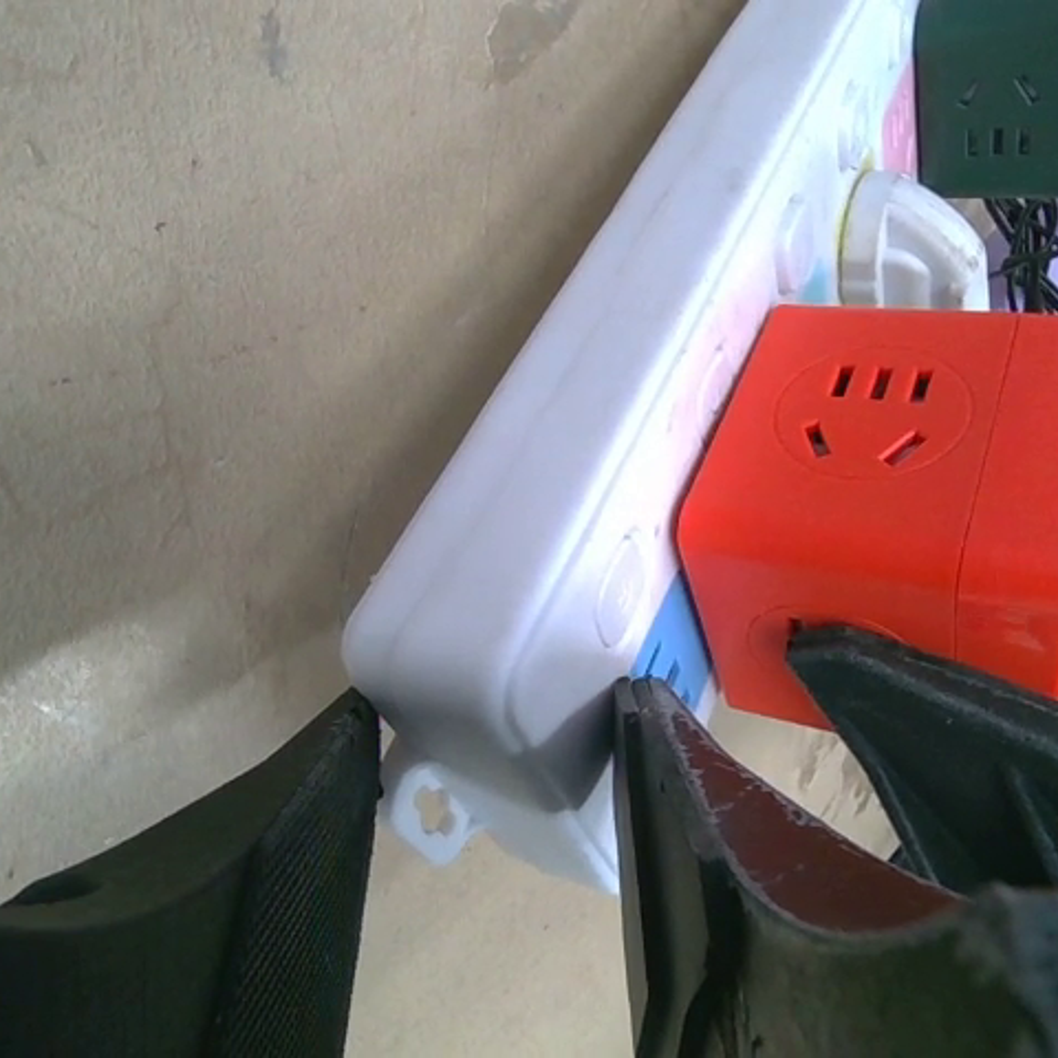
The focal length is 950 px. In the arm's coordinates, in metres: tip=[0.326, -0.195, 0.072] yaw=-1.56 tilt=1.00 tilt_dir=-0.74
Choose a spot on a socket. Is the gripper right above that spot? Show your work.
Socket: at (587, 508)
Spot straight below the gripper: (512, 692)
Gap right in the picture ≈ 0.000 m
Gap up in the picture ≈ 0.030 m
Picture right, in the arm's axes = (cos(yaw), sin(yaw)) = (cos(-1.56), sin(-1.56)) = (0.011, -1.000)
Picture up, in the arm's axes = (-sin(yaw), cos(yaw)) = (1.000, 0.011)
Move = gap right · picture right + gap up · picture up = 0.000 · (0.011, -1.000) + 0.030 · (1.000, 0.011) = (0.030, 0.000) m
New position = tip + move = (0.326, -0.195) + (0.030, 0.000) = (0.356, -0.195) m
Distance to move = √(0.030² + 0.000²) = 0.030 m
Lined up (within 0.02 m)? 0.030 ≥ 0.02, so no
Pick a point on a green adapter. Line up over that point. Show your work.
Green adapter: at (1050, 91)
Spot straight below the gripper: (512, 692)
Gap right in the picture ≈ 0.165 m
Gap up in the picture ≈ 0.119 m
Picture right, in the arm's axes = (cos(yaw), sin(yaw)) = (cos(-1.56), sin(-1.56)) = (0.011, -1.000)
Picture up, in the arm's axes = (-sin(yaw), cos(yaw)) = (1.000, 0.011)
Move = gap right · picture right + gap up · picture up = 0.165 · (0.011, -1.000) + 0.119 · (1.000, 0.011) = (0.121, -0.164) m
New position = tip + move = (0.326, -0.195) + (0.121, -0.164) = (0.447, -0.359) m
Distance to move = √(0.121² + (-0.164)²) = 0.204 m
Lined up before moving (within 0.02 m)? 0.204 ≥ 0.02, so no
